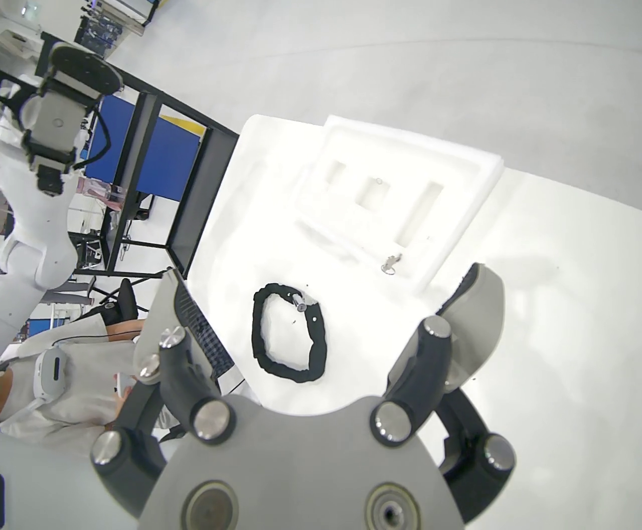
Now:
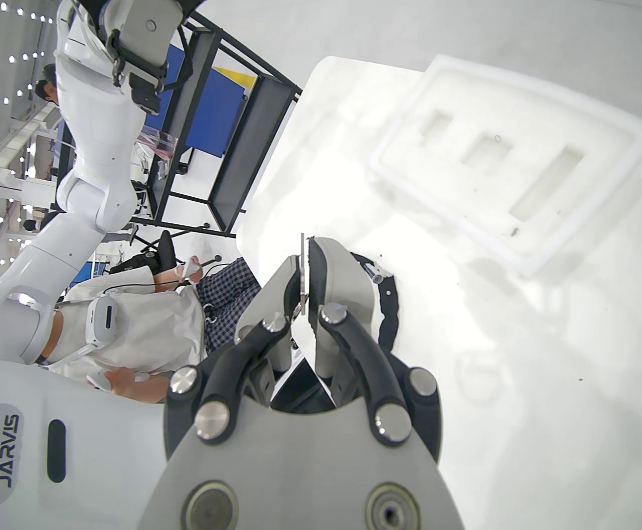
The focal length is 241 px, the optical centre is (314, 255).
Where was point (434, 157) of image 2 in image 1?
[336, 198]
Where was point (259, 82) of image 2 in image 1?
[208, 132]
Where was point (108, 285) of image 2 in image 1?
[57, 337]
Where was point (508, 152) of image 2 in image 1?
[387, 191]
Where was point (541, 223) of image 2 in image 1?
[416, 247]
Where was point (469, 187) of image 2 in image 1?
[363, 222]
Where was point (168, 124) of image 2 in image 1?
[120, 176]
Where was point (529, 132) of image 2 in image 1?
[400, 174]
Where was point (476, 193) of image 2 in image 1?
[368, 227]
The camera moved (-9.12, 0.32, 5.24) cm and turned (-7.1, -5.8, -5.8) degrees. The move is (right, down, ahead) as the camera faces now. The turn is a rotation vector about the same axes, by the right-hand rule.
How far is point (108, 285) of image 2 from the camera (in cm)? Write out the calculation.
In image 1: (57, 337)
Lens distortion: too large to triangulate
Depth by eye ≈ 82.0 cm
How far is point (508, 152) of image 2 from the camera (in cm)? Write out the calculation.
In image 1: (387, 191)
Lens distortion: too large to triangulate
Depth by eye ≈ 29.9 cm
